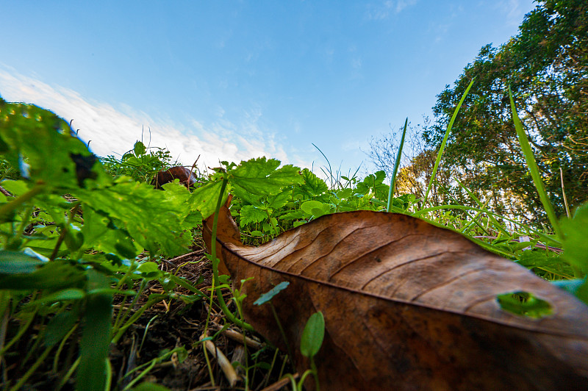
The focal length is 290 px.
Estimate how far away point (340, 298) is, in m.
0.085
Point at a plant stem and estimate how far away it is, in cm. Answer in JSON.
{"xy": [215, 267], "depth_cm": 11.3}
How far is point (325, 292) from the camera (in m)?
0.089
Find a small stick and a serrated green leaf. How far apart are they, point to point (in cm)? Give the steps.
Small stick: at (239, 337), depth ≈ 10.4 cm
Serrated green leaf: at (144, 214), depth ≈ 9.5 cm
Difference in the image plane ≈ 5.3 cm
Depth difference = 10.4 − 9.5 = 0.9 cm
Distance = √(difference in the image plane² + depth difference²) = √(5.3² + 0.9²) = 5.4 cm
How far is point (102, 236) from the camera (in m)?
0.099
